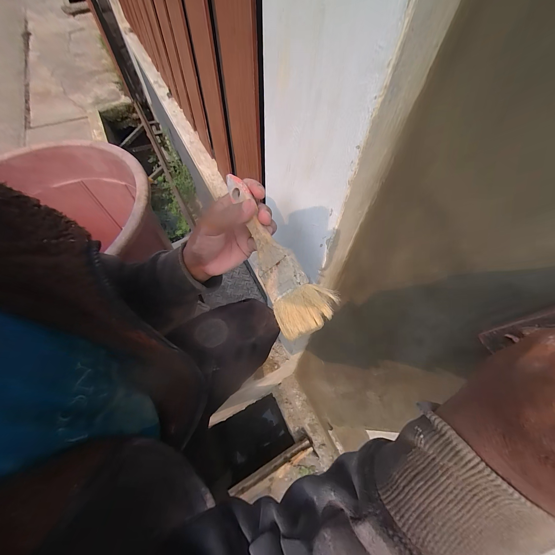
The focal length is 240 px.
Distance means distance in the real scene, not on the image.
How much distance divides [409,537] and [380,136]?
238mm

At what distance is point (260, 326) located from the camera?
553 millimetres

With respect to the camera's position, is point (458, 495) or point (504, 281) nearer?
point (458, 495)

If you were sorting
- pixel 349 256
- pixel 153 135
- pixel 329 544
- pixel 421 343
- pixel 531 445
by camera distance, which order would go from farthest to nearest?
pixel 153 135
pixel 349 256
pixel 421 343
pixel 329 544
pixel 531 445

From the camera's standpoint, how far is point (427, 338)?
239 millimetres

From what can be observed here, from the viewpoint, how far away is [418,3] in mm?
116

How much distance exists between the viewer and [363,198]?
0.226 m

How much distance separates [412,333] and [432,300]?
59 mm

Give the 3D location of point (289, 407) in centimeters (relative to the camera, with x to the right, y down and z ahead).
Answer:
(5.1, 53.1, 98.5)

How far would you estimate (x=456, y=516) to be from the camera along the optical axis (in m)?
0.114

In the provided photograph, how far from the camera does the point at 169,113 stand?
1.065 metres

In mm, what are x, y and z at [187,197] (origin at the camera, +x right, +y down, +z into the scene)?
(-580, -516, 1556)

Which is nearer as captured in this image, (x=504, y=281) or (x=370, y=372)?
(x=504, y=281)

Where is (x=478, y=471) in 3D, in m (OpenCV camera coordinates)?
(0.091, 0.088, 0.109)

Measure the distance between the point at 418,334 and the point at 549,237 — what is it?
0.143m

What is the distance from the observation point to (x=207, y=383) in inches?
18.93

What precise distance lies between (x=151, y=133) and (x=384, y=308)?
224.8 cm

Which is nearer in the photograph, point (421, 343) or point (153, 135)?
point (421, 343)

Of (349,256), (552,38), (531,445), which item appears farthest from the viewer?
(349,256)

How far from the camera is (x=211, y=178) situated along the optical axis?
2.857 ft

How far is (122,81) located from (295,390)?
2.789 metres

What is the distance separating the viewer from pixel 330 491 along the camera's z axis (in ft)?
0.513

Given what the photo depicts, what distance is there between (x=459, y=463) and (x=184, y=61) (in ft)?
3.001
